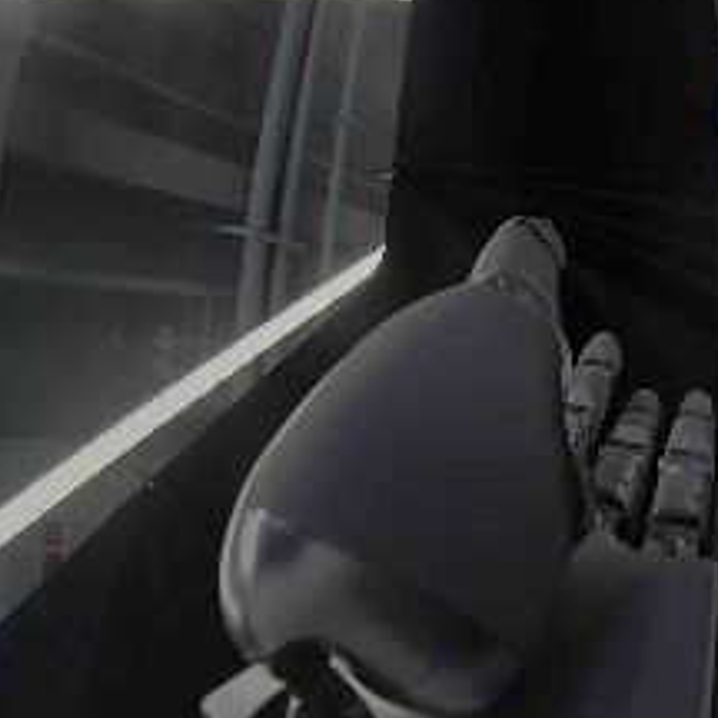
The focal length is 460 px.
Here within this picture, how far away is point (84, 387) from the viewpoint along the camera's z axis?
6.792 feet

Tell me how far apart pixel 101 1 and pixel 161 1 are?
0.278 meters

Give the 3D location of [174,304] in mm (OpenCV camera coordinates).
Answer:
(-934, -189, 2247)

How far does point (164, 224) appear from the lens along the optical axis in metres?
2.068

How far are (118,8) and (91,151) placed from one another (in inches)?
18.77

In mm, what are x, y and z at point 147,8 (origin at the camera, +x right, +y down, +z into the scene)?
(-982, -1120, 1647)

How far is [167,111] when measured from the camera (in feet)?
6.122

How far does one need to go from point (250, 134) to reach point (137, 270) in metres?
0.780

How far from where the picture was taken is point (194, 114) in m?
1.964

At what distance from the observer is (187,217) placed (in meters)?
2.143

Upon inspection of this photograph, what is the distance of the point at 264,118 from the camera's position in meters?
2.191

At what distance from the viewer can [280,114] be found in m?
2.181

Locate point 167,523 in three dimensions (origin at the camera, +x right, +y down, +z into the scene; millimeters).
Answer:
(-380, 263, 872)

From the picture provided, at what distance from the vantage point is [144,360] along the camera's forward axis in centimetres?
224.7

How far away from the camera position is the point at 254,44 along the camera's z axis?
207.8cm
